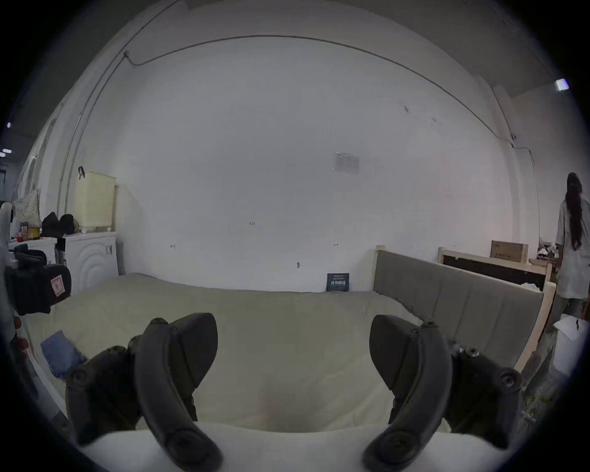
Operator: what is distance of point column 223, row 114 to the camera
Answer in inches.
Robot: 44.5
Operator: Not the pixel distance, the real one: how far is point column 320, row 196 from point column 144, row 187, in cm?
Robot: 148.2
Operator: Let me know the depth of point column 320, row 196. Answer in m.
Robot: 1.231
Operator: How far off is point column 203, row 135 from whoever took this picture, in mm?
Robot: 1124
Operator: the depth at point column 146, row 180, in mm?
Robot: 1088
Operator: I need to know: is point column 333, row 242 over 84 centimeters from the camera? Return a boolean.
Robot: True
